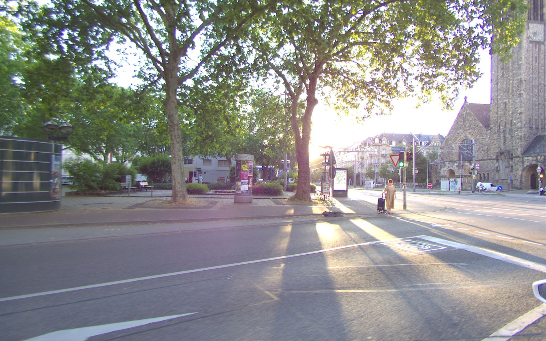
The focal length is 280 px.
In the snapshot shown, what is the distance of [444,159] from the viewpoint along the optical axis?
6977cm

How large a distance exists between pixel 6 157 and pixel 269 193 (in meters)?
15.1

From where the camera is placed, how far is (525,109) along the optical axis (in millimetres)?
55436

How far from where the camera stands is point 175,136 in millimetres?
14858

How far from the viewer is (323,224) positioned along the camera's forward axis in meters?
9.57

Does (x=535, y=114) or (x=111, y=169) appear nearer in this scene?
(x=111, y=169)

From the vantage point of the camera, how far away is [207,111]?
20000 mm

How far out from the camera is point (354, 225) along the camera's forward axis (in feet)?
30.5

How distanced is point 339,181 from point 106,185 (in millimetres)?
18715

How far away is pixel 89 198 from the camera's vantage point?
53.2 ft

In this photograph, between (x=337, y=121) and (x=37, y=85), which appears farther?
(x=337, y=121)

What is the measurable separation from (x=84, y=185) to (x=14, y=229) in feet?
40.5

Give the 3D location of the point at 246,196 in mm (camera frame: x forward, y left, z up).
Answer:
(16405, 1660, -1357)

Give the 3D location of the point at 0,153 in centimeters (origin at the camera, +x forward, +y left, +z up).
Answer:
(1003, 985, 66)

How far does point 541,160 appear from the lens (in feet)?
166

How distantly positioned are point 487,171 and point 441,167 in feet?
33.8

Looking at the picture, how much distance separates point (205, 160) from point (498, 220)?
74225 millimetres

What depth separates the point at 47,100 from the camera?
16.5 metres

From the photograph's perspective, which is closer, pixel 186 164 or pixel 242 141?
pixel 242 141

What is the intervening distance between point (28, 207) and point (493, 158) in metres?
75.3

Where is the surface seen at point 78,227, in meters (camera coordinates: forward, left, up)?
(8.82, 6.18, -1.66)

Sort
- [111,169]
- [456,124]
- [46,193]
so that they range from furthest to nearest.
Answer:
[456,124] → [111,169] → [46,193]

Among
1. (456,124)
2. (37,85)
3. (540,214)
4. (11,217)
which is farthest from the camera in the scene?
(456,124)
